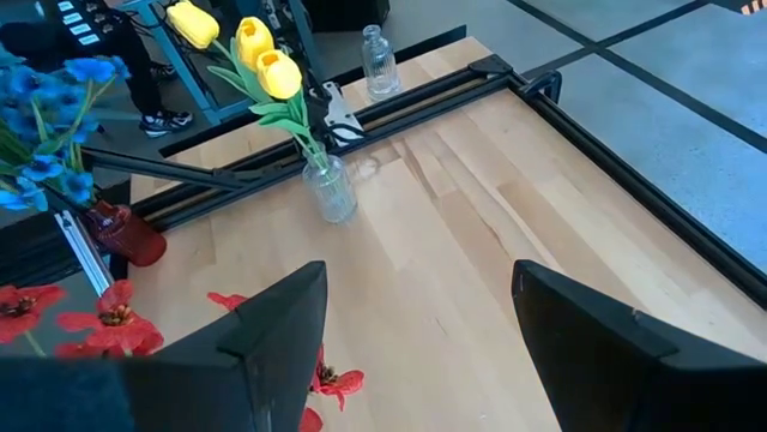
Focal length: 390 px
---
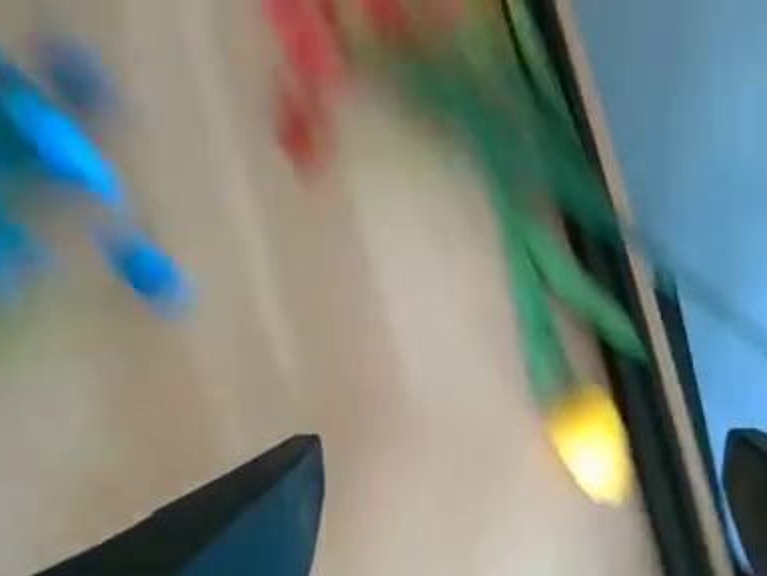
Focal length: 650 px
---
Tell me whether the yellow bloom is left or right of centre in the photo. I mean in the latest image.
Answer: right
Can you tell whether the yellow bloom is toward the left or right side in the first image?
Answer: left
